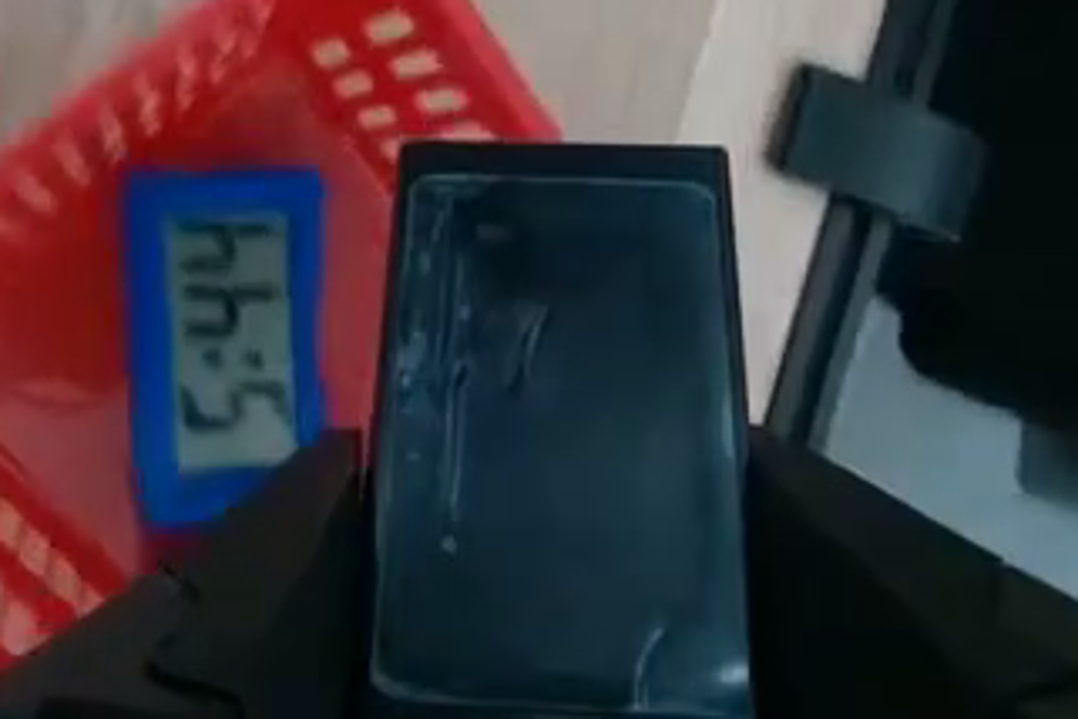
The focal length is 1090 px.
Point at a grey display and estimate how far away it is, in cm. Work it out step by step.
Pixel: (213, 384)
Opposite edges: (224, 217), (238, 465)
Size in pixels = √((238 - 224)² + (465 - 217)²) = 248 px
Physical size ≈ 4.1 cm
Distance from the camera = focal length · physical size / size in pixels = 1090 · 4.1 / 248 = 18.0 cm
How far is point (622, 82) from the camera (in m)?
0.230
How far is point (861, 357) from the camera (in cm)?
27.7
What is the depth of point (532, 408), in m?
0.094
